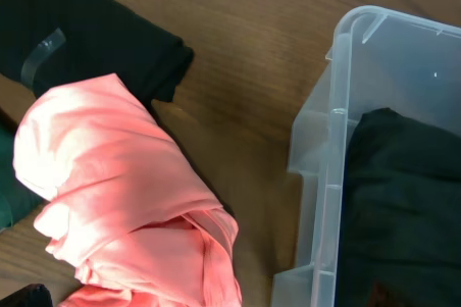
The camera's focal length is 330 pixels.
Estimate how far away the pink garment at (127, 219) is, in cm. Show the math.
Actual size ≈ 13.9 cm
Edge pixels: (51, 236), (217, 201)
Apparent size = √((217 − 51)² + (236 − 201)²) = 170 px
Distance = focal length × actual size / apparent size = 330 × 13.9 / 170 = 27.0 cm
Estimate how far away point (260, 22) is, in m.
0.378
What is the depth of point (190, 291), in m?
0.251
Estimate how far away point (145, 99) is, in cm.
31.2
